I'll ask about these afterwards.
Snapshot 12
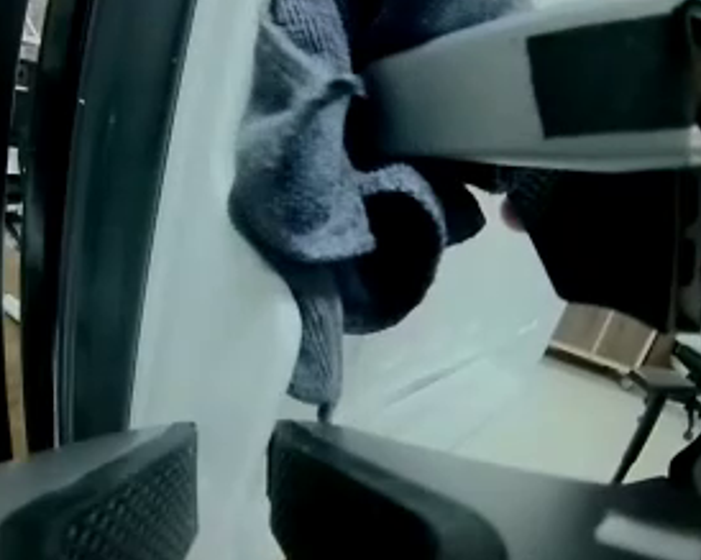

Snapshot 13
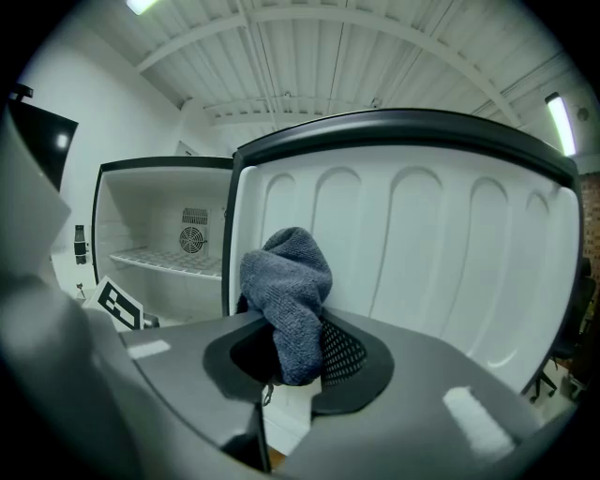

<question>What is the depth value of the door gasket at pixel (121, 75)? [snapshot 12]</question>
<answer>Roughly 6.9cm</answer>
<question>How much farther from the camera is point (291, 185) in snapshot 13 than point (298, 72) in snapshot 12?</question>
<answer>4.5cm</answer>
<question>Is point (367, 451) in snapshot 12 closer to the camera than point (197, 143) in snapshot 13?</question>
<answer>Yep</answer>
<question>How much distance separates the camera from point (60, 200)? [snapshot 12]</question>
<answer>Roughly 7.6cm</answer>
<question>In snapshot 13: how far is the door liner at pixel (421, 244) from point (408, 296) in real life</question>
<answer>Roughly 3.9cm</answer>
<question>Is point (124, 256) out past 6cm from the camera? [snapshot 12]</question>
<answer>Yep</answer>
